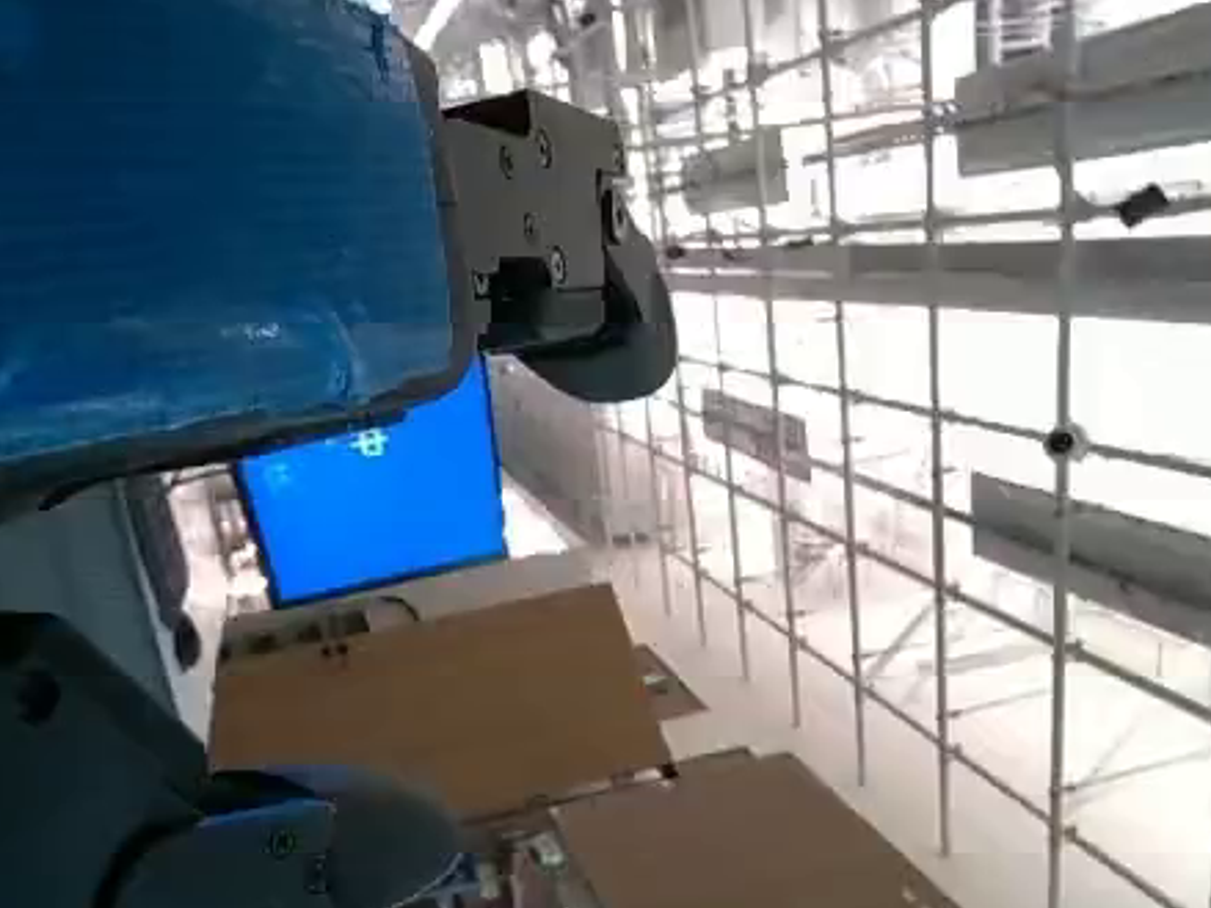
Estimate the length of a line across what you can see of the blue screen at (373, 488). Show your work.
Physical size ≈ 33.0 cm
Edge pixels: (247, 520), (499, 457)
Size in the image = √((499 - 247)² + (520 - 457)²) = 260 px
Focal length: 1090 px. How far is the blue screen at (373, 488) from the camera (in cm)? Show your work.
Depth = focal length · physical size / size in the image = 1090 · 33.0 / 260 = 138.3 cm
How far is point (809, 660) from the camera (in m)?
4.26
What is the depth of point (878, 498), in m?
3.67
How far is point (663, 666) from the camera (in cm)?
478.2
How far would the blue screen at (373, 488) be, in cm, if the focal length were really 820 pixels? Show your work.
Depth = focal length · physical size / size in the image = 820 · 33.0 / 260 = 104.1 cm
